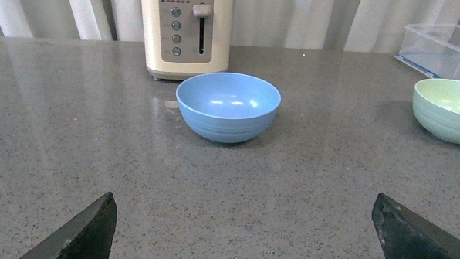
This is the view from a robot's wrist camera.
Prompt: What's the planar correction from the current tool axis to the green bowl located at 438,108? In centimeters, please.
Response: Move 29.5 cm right and 10.0 cm down.

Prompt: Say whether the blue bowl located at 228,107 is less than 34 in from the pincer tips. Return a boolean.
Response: true

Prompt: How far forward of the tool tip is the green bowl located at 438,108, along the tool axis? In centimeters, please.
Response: Approximately 29.7 cm.

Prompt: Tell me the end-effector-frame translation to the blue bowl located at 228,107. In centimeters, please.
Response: You'd move 1.7 cm right, 12.8 cm down and 36.4 cm forward.

